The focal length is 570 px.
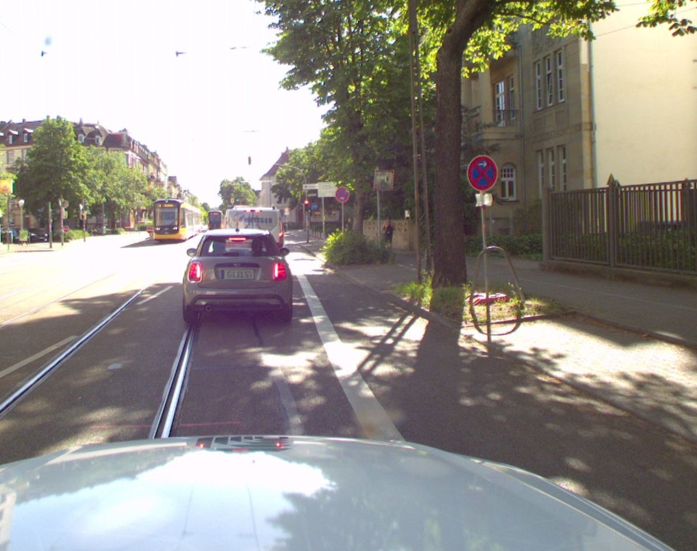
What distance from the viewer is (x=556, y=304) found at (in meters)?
9.94

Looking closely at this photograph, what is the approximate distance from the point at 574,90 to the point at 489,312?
18.3m

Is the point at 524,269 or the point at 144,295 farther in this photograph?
the point at 524,269

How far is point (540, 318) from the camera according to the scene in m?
9.48

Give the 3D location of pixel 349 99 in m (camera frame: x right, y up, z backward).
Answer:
(-0.10, 5.90, -19.13)

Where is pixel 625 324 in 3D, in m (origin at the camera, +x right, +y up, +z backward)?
(3.57, -0.60, -8.65)

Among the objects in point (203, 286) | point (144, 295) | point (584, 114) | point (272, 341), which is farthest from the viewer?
point (584, 114)

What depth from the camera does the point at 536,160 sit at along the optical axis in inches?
1097

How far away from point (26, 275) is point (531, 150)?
22606 mm

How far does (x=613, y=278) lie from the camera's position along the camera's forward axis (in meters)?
13.7

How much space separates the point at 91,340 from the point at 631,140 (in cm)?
2349

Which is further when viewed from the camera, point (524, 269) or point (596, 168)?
point (596, 168)

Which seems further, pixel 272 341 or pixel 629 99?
pixel 629 99

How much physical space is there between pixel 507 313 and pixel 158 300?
6.26 meters

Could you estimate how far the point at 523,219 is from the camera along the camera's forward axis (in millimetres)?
28928

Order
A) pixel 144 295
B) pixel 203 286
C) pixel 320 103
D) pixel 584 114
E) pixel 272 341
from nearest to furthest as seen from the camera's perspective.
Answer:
pixel 272 341 → pixel 203 286 → pixel 144 295 → pixel 320 103 → pixel 584 114

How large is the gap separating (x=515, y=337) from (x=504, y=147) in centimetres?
2182

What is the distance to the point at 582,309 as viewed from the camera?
964 cm

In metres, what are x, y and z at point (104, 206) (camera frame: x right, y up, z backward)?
(-32.74, 8.86, -70.21)

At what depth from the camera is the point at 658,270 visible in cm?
1286

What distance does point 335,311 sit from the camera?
32.9ft

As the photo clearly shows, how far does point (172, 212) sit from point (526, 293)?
37069 mm

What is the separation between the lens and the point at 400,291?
1191 cm
